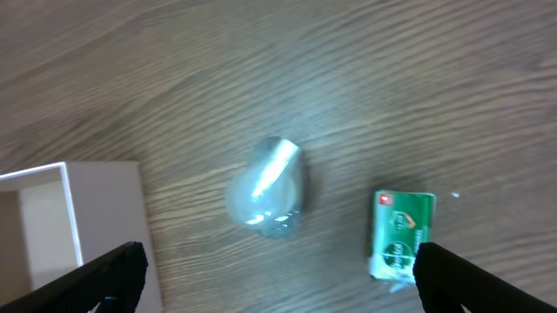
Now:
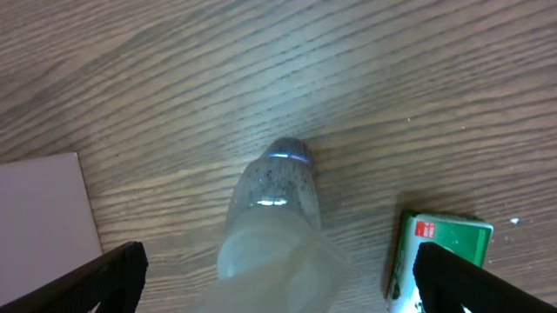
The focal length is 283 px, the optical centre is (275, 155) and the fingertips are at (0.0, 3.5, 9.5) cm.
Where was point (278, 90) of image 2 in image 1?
[279, 111]
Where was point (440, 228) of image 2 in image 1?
[397, 198]
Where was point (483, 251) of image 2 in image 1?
[429, 213]
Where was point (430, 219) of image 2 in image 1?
[389, 192]
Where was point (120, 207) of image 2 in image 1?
[166, 200]
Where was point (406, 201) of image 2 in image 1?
[375, 184]
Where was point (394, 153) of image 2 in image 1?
[362, 149]
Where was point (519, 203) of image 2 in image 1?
[457, 182]
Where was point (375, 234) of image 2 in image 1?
[354, 211]
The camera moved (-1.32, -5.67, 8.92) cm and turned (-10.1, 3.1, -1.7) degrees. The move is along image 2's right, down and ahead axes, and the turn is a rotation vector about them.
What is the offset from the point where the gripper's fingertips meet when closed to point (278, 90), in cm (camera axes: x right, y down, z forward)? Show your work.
Same point in image 1: (279, 111)
Lens distortion: small
With the camera's turn undone = (279, 111) rotated by (10.1, -3.1, 1.7) degrees = (266, 58)
Parallax in y = 58 - 90 = -32 px
Pixels from centre = 58 - 155 = -97 px
Depth = (focal length * move down - pixels from centre * move ahead) / parallax = (283 * (-5.67) - (-97) * 8.92) / (-32) = (-1604.61 - (-865.24)) / (-32) = -739.37 / (-32) = 23.1 cm
Right of the camera = (x - centre x) * depth / focal length = (278 - 275) * 23.1 / 283 = 0.2 cm
Down from the camera = (y - centre y) * depth / focal length = (90 - 155) * 23.1 / 283 = -5.3 cm
From the fingertips = (right, down, depth) - fingertips = (0.2, -5.3, 23.1) - (0.0, 3.5, 9.5) = (0.2, -8.8, 13.6) cm
Between the fingers? no
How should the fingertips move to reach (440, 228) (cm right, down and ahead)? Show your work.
Same point in image 1: (397, 198)
Lens distortion: small
With the camera's turn undone = (397, 198) rotated by (10.1, -3.1, 1.7) degrees = (377, 151)
Parallax in y = 151 - 228 = -77 px
Pixels from centre = 151 - 155 = -4 px
Depth = (focal length * move down - pixels from centre * move ahead) / parallax = (283 * (-5.67) - (-4) * 8.92) / (-77) = (-1604.61 - (-35.68)) / (-77) = -1568.93 / (-77) = 20.4 cm
Right of the camera = (x - centre x) * depth / focal length = (440 - 275) * 20.4 / 283 = 11.9 cm
Down from the camera = (y - centre y) * depth / focal length = (228 - 155) * 20.4 / 283 = 5.3 cm
From the fingertips = (right, down, depth) - fingertips = (11.9, 5.3, 20.4) - (0.0, 3.5, 9.5) = (11.9, 1.8, 10.9) cm
Between the fingers? no
